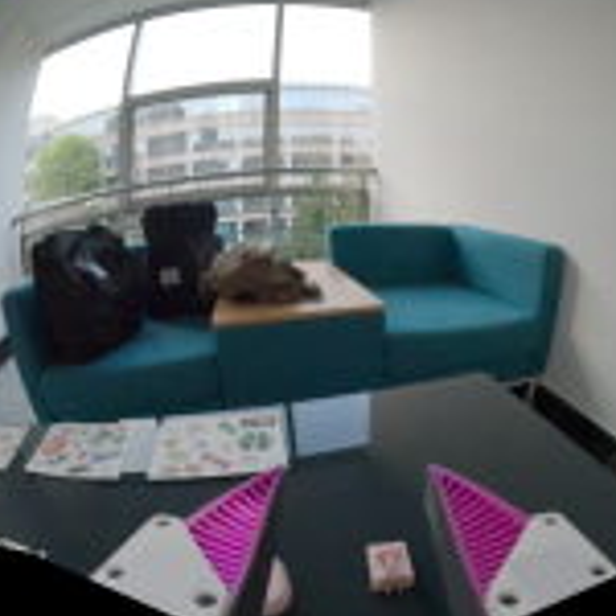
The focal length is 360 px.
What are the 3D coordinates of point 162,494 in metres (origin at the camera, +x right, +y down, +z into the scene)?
(-0.205, 0.246, 0.409)

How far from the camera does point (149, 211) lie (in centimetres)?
131.0

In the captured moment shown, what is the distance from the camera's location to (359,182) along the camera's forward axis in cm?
297.9

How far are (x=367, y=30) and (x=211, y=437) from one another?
3600 mm

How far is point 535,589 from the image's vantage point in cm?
5.2

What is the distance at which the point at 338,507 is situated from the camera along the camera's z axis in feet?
1.273

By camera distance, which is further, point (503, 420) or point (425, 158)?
point (425, 158)

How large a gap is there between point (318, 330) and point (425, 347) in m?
0.332

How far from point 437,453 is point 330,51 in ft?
11.098

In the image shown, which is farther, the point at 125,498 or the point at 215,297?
the point at 215,297

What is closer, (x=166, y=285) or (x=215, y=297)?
(x=215, y=297)

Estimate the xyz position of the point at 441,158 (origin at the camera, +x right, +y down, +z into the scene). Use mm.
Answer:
(716, -850, 1781)

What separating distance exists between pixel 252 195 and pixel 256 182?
0.112 m

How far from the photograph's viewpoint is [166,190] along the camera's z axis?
282.8cm

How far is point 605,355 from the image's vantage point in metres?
0.833

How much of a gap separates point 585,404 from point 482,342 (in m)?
0.456

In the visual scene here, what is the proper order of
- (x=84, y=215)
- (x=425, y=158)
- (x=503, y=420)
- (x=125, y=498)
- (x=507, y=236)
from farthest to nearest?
1. (x=84, y=215)
2. (x=425, y=158)
3. (x=507, y=236)
4. (x=503, y=420)
5. (x=125, y=498)

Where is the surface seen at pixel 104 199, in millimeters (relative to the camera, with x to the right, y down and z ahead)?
(-1853, -994, 2744)

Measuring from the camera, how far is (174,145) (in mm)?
2773

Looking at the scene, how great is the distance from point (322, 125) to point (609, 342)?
2790 millimetres

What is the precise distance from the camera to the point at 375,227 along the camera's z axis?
158.6cm

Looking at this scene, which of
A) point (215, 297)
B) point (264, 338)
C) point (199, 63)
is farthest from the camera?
point (199, 63)

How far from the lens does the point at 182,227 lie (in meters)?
1.311
